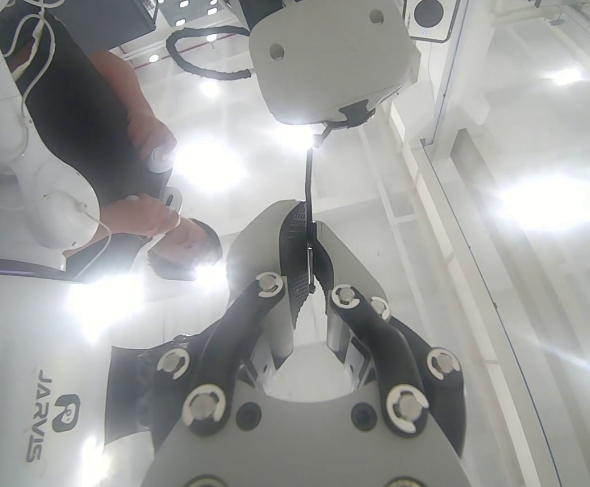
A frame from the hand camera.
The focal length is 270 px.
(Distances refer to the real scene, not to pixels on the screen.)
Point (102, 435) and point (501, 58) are six hundred twenty-one centimetres apart.
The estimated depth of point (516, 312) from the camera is three hundred eighty-eight centimetres.
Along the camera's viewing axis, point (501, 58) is four hundred three centimetres out.
